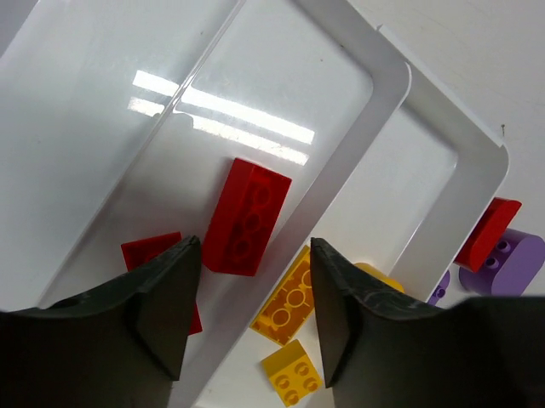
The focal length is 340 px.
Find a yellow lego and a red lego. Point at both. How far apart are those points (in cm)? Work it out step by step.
Yellow lego: pixel (292, 374), depth ≈ 23.2 cm
Red lego: pixel (254, 191), depth ≈ 18.4 cm
Gap across the image ≈ 12.8 cm
Depth gap = 23.2 - 18.4 = 4.8 cm
Straight-line distance = √(gap across the image² + depth gap²) = √(12.8² + 4.8²) = 13.7 cm
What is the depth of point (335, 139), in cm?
22.5
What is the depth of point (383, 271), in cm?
26.1
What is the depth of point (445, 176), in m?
0.26
